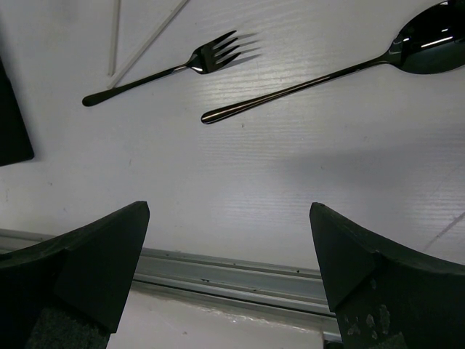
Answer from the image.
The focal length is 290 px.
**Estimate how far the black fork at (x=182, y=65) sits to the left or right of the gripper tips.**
47 millimeters left.

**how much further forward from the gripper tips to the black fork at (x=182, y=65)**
~158 millimeters.

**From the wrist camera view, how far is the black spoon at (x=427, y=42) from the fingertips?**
~153 millimeters.

